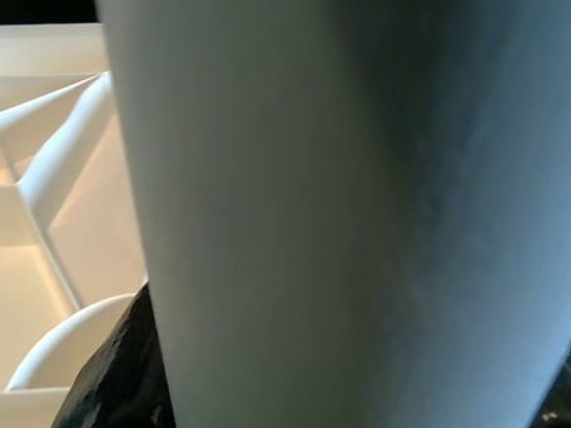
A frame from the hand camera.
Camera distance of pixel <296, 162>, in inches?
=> 1.8 in from the camera.
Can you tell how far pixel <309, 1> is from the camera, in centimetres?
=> It's roughly 3.9 cm from the lens.
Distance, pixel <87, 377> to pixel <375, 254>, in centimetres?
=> About 4.0 cm.
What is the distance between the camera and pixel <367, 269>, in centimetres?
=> 5.0 cm, roughly.
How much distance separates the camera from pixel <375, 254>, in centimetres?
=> Pixel <375, 254> sits about 4.9 cm away.
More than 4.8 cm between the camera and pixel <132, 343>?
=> yes
